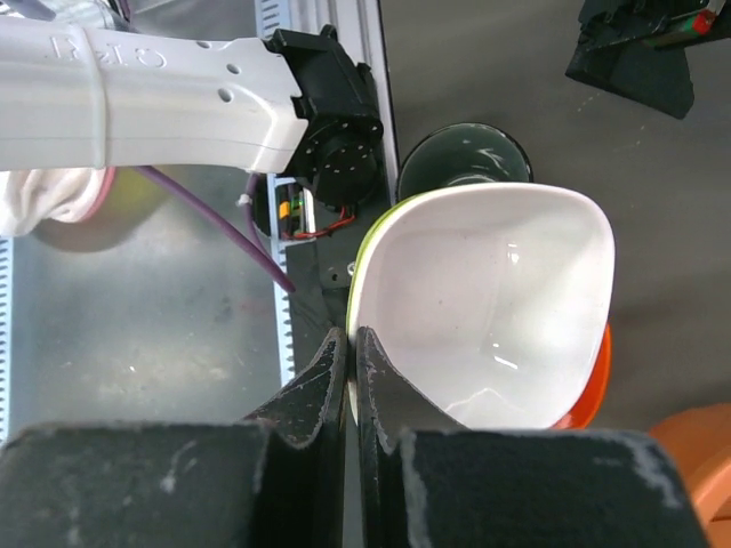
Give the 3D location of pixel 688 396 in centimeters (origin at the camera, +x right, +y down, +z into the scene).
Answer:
(23.0, 8.5, 31.5)

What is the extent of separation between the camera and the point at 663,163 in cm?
33.7

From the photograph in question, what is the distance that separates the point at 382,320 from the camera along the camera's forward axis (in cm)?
16.0

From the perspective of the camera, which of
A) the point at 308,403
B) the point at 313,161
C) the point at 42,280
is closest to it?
the point at 308,403

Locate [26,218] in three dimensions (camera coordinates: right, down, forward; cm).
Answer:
(-33.5, -5.9, 43.7)

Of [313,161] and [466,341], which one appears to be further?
[313,161]

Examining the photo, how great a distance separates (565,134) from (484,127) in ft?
0.361

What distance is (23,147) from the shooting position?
19.3 cm

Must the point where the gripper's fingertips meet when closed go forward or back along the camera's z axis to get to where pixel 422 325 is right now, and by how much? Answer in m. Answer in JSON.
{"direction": "forward", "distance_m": 0.023}

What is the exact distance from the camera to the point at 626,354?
0.329 meters

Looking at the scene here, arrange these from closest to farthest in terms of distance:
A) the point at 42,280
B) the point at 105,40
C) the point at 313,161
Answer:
the point at 105,40 < the point at 313,161 < the point at 42,280

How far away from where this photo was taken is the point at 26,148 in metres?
0.195

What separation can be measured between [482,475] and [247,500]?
0.017m

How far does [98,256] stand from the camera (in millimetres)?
485

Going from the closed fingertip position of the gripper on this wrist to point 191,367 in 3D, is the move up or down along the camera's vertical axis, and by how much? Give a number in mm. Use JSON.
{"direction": "down", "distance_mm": 66}

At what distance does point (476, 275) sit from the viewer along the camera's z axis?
17.4 cm

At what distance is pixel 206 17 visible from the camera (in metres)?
0.488

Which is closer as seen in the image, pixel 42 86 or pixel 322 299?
pixel 42 86

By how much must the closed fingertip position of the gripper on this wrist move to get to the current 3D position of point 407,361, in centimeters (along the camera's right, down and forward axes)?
(1.9, 1.1, 2.0)

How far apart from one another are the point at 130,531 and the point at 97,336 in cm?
51.7

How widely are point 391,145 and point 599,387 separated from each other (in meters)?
0.258

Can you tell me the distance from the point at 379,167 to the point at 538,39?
0.173 m

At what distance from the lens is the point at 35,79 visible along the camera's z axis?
7.04 inches

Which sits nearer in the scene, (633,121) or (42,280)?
(633,121)

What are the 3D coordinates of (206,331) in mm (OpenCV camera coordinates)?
(-154, 52, 433)

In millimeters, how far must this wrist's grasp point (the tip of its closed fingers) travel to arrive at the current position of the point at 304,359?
260

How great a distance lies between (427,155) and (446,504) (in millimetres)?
308
